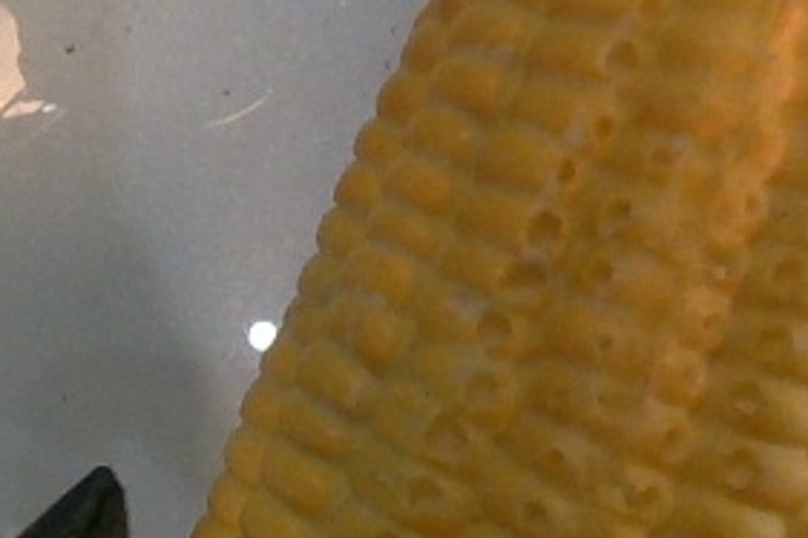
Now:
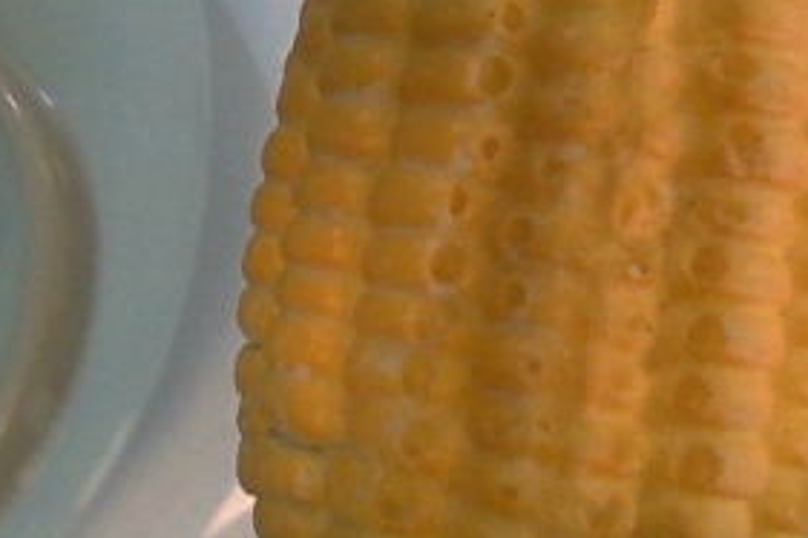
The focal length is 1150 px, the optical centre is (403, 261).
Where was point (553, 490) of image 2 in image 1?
moved
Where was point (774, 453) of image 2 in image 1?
moved
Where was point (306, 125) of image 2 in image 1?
moved
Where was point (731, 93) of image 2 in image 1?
moved
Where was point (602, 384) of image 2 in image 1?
moved
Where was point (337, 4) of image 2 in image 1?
moved
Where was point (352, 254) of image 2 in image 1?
moved
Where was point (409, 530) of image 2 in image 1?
moved
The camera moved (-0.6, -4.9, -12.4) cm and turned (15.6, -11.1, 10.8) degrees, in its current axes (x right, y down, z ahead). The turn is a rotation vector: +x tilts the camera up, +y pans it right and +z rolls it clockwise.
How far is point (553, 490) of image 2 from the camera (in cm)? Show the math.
In image 1: it moved, so can't triangulate
Depth by eye ≈ 6.8 cm
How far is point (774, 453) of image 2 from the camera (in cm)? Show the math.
In image 1: it moved, so can't triangulate
Depth by eye ≈ 6.9 cm
